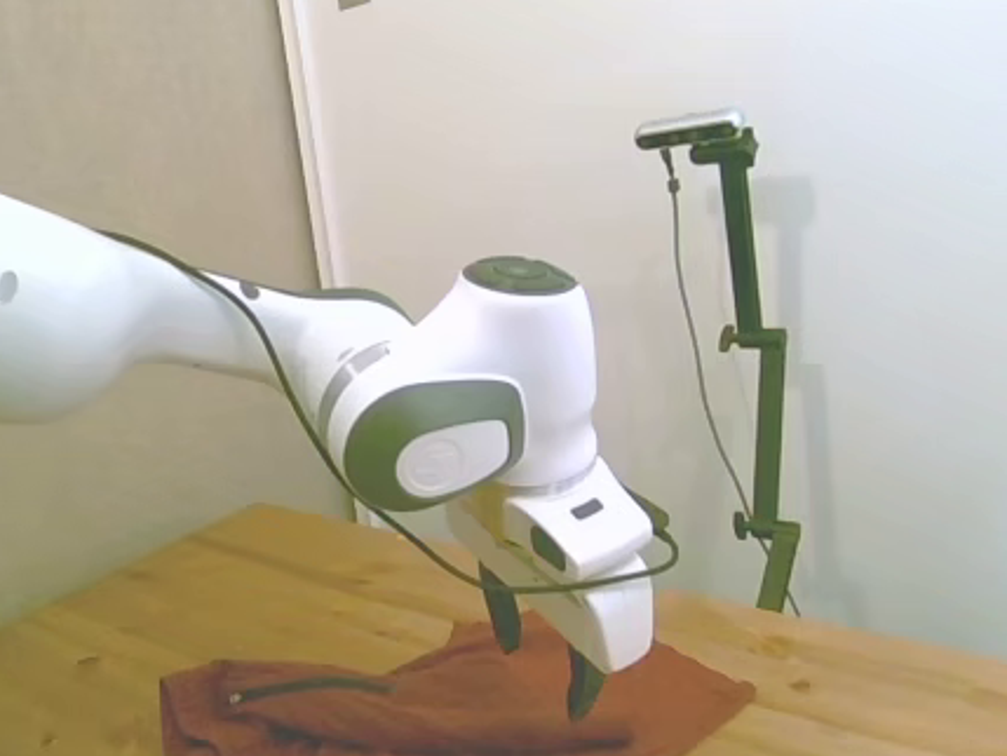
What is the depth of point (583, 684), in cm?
65.0
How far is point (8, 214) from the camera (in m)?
0.41
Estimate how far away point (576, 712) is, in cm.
67.0
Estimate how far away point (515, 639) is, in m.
0.75
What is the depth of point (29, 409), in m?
0.42
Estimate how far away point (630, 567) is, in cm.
57.4
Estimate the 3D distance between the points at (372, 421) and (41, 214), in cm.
19.7
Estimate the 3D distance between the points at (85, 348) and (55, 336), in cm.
1.7
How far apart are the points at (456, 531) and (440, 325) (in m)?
0.24
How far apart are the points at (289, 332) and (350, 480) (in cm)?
11.9
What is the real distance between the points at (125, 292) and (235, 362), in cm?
14.2
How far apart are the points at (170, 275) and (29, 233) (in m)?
0.12
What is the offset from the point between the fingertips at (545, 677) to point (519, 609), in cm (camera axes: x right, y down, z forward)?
-1.8, -5.0, 1.6
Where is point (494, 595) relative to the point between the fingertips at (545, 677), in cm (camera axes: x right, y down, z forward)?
-4.0, -6.4, 0.2
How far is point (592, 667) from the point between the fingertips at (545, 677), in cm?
8.4
